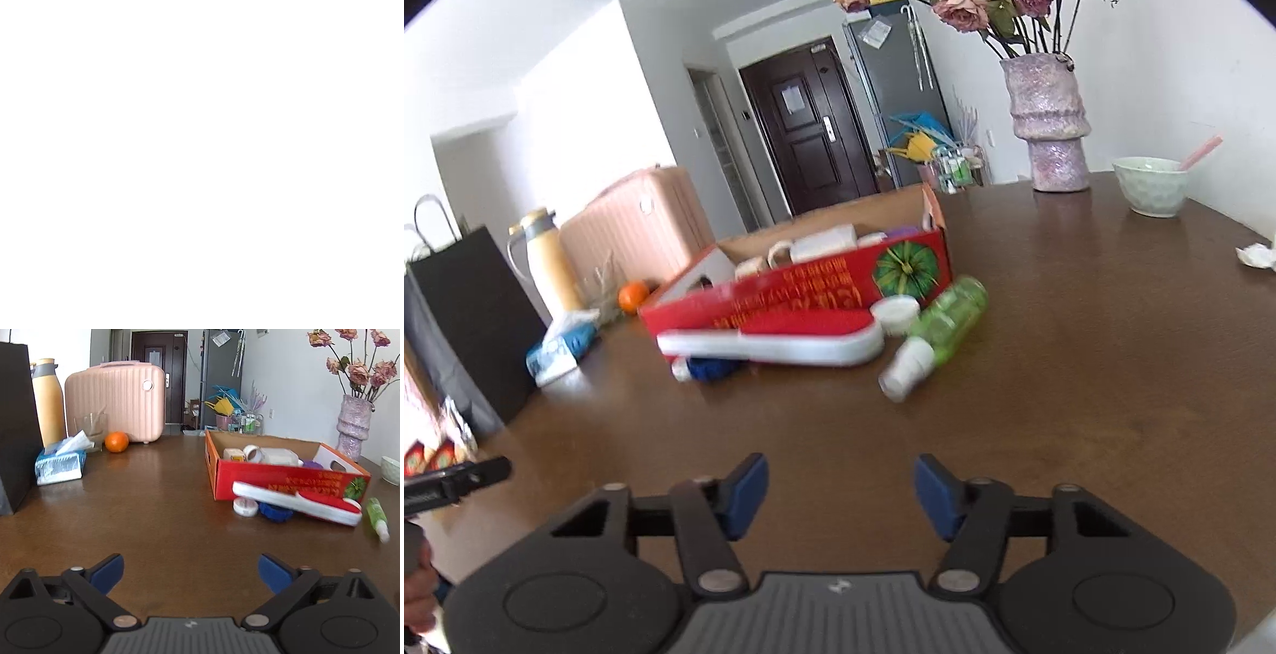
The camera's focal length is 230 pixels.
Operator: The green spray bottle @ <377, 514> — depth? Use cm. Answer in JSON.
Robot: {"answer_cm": 30.8}
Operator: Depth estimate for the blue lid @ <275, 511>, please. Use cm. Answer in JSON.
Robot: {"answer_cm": 31.4}
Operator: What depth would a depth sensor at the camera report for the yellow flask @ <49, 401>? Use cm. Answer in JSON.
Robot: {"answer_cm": 54.4}
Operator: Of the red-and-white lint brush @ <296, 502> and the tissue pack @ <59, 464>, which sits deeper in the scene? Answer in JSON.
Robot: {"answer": "tissue pack"}
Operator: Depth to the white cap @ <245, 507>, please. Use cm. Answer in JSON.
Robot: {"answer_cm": 33.5}
